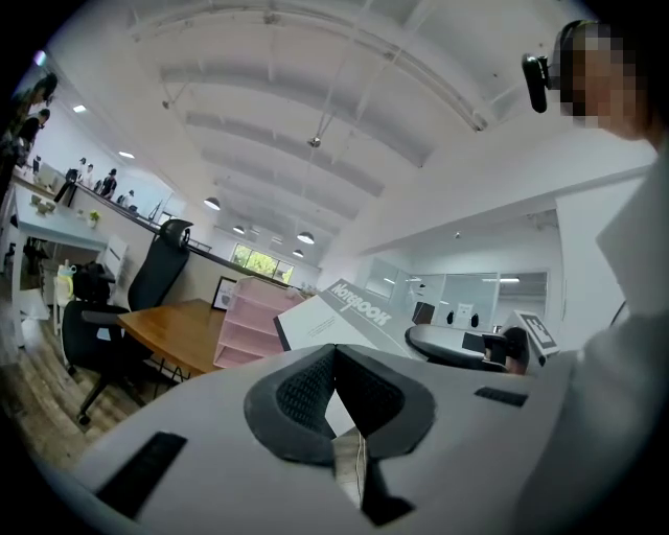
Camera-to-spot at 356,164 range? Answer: 3.04 m
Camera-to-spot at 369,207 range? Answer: 4.02 m
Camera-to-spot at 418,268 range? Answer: 4.16 m
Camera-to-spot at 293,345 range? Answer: 0.18 m
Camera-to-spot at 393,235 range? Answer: 2.52 m
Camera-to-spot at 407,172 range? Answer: 2.59 m
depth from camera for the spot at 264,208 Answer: 5.43 m
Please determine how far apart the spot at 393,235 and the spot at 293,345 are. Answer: 2.62 m
